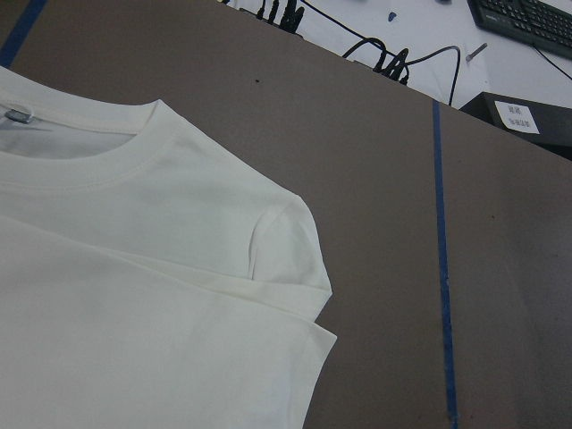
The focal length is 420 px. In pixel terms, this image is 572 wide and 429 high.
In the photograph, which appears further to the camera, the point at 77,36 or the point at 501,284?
the point at 501,284

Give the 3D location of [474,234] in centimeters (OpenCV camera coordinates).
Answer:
(19.8, 1.9, 43.9)

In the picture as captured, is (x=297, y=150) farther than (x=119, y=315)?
Yes

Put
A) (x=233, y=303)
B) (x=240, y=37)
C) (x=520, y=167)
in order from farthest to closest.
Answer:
(x=520, y=167) → (x=240, y=37) → (x=233, y=303)

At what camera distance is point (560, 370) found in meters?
0.418

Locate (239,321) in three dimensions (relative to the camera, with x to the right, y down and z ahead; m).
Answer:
(-0.034, 0.076, 0.301)

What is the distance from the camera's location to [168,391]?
0.864 feet

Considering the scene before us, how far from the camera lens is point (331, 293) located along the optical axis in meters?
0.341

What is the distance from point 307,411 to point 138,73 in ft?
0.968

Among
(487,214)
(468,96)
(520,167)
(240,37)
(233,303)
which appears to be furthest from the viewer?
(468,96)

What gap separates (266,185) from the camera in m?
0.354

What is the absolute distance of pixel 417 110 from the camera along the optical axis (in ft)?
1.563

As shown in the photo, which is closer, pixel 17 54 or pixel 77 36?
pixel 17 54

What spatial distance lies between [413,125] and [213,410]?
13.92 inches

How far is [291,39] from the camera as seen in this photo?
0.433 metres

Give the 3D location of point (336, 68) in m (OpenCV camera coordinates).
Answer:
(0.054, -0.159, 0.445)

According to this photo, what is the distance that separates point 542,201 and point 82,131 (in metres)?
0.512

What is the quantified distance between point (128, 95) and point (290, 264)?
187 millimetres

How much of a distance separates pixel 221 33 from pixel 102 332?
287 millimetres

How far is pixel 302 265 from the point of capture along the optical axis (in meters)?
0.339

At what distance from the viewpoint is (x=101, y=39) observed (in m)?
0.339

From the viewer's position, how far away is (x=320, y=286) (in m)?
0.339
